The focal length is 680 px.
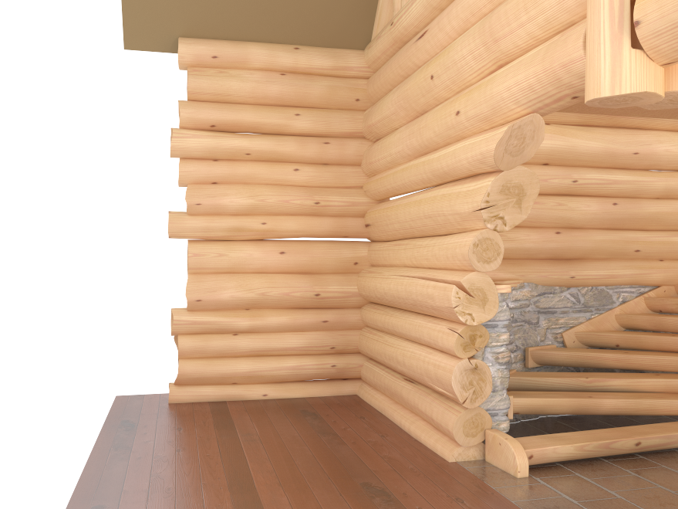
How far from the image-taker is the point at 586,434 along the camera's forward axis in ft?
19.3

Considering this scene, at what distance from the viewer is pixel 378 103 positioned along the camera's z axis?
8158 millimetres

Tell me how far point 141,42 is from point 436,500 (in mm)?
6260

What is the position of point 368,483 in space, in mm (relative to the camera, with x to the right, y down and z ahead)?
(227, 1765, 5250)

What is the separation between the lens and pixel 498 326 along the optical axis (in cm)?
595

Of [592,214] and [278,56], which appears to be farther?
[278,56]

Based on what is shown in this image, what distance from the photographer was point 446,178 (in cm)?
627

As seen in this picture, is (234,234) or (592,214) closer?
(592,214)

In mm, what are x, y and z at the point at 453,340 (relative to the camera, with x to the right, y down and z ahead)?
(975, 731, 5803)

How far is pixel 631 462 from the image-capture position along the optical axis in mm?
5728

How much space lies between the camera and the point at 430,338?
20.8 feet

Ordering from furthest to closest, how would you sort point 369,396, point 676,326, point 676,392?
point 369,396
point 676,326
point 676,392

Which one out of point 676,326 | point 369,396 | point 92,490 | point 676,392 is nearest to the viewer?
point 92,490

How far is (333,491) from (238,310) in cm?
376

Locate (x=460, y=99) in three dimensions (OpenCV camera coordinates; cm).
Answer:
(101, -129, 568)

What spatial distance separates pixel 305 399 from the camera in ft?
27.6

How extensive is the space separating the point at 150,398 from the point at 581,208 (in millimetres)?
5598

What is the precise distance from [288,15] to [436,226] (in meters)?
3.54

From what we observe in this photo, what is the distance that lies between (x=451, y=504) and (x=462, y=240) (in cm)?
219

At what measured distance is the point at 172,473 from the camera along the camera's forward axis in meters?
5.55

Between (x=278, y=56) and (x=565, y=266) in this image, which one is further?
(x=278, y=56)

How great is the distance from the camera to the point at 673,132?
25.3ft

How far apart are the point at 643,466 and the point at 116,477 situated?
4.31 m
